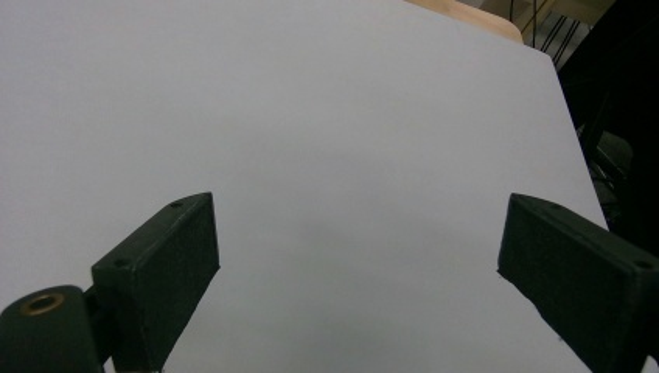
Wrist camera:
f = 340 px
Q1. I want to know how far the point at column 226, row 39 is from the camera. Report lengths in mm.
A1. Estimated at 226 millimeters.

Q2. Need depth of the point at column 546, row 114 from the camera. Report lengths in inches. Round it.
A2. Its depth is about 10 inches.

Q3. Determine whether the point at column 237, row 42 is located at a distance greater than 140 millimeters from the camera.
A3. Yes

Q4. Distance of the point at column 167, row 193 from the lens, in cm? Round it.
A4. Approximately 15 centimeters.

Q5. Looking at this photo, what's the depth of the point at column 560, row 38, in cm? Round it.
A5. About 131 centimeters from the camera.

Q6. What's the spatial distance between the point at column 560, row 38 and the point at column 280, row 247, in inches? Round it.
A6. I'd say 63 inches.

